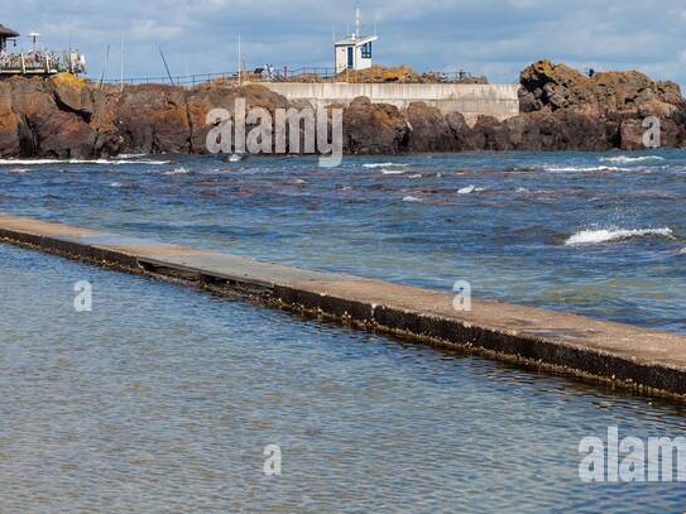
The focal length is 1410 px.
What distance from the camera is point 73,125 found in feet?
226

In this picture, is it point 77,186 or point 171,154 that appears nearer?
point 77,186

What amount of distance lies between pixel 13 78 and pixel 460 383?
69.5m

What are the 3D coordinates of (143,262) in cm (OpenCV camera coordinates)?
(-255, 6, 1793)

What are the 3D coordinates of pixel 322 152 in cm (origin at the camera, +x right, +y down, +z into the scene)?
(-112, -573, 7698)

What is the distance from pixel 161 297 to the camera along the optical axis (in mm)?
15754

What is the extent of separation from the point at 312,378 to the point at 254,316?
11.8 feet

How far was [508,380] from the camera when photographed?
11.0 m

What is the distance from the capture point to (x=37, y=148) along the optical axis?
222 feet

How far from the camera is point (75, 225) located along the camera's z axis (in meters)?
27.5

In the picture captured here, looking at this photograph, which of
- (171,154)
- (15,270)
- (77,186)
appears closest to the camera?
(15,270)

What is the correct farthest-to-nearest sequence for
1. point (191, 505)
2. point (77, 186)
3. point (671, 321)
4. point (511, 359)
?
point (77, 186), point (671, 321), point (511, 359), point (191, 505)

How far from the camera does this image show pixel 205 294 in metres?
16.1

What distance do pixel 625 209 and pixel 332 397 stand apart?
23.8 m

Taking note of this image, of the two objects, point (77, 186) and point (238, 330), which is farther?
point (77, 186)

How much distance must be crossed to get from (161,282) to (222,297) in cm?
172

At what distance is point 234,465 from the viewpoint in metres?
7.92

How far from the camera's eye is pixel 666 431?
927 centimetres

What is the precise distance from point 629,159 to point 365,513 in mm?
61283

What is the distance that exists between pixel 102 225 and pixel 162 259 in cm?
1076

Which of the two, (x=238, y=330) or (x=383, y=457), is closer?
(x=383, y=457)

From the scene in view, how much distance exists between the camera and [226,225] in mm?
28576

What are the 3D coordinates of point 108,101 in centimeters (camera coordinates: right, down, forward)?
(-1233, -815, 7338)
